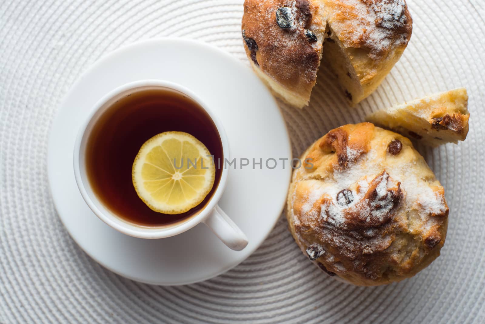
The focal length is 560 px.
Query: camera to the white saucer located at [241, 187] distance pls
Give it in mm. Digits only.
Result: 348
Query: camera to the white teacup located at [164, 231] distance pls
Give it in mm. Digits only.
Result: 315
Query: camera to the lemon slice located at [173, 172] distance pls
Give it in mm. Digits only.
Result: 334
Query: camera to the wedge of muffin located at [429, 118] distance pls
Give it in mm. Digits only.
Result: 339
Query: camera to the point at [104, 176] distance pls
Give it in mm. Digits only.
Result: 342
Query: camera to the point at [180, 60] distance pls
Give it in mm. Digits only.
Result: 348
